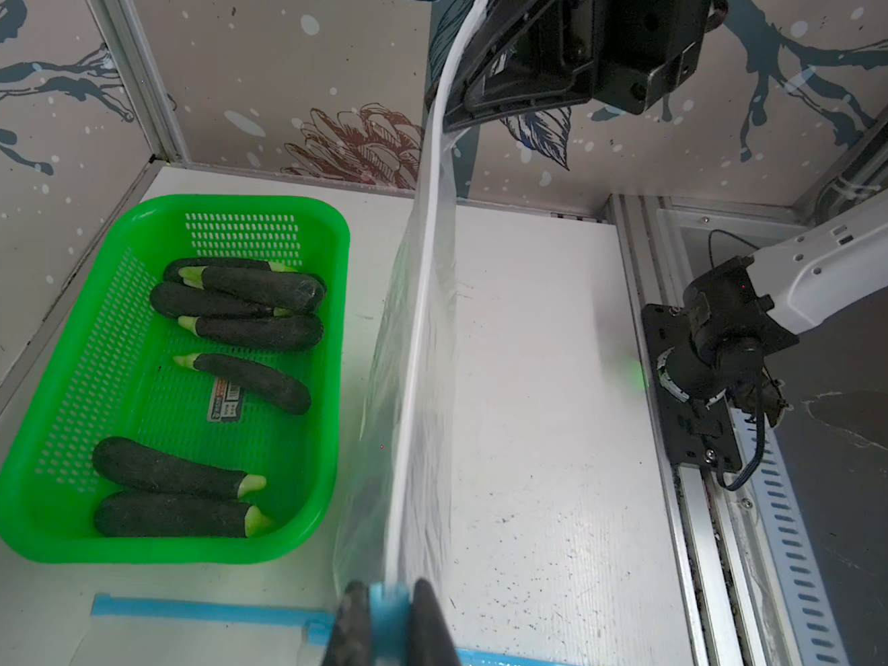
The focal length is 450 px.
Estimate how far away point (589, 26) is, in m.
0.187
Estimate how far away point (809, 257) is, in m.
0.374
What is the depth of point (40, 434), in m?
0.381
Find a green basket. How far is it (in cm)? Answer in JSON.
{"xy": [114, 387], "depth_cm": 46.7}
